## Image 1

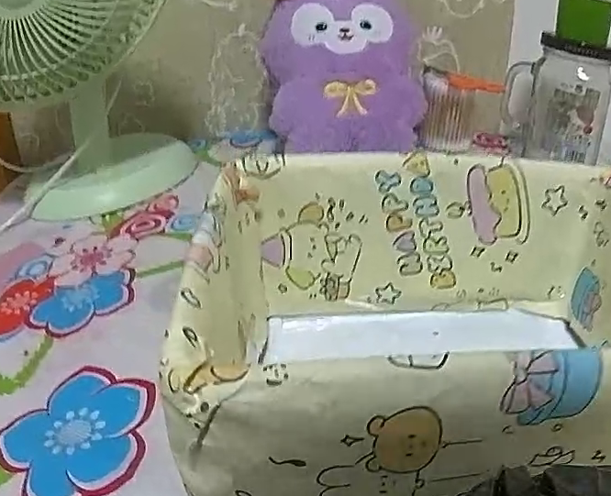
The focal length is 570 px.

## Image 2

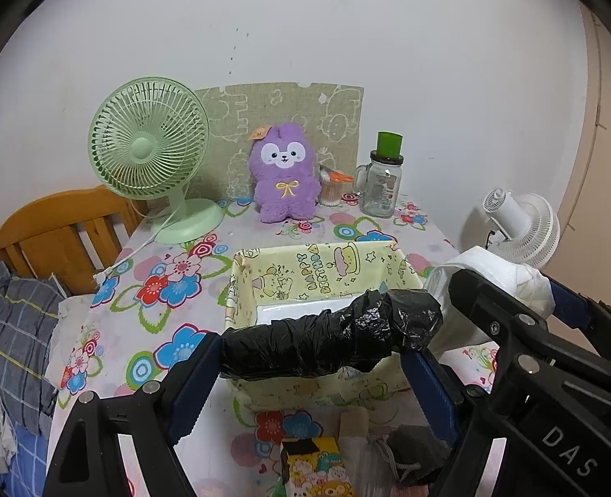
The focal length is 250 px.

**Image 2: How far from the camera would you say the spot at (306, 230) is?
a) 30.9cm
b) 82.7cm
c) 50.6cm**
c) 50.6cm

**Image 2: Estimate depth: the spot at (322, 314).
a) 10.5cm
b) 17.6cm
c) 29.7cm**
a) 10.5cm

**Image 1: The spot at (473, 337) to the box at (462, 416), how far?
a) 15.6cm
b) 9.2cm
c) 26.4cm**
a) 15.6cm

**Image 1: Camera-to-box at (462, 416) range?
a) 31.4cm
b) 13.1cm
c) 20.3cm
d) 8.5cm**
b) 13.1cm

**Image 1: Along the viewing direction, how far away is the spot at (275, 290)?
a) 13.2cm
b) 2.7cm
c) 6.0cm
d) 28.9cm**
d) 28.9cm

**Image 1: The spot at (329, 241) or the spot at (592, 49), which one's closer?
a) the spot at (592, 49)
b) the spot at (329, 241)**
b) the spot at (329, 241)

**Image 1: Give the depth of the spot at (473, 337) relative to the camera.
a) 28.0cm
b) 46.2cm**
a) 28.0cm

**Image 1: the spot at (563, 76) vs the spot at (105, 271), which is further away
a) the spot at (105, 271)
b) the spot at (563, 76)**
b) the spot at (563, 76)

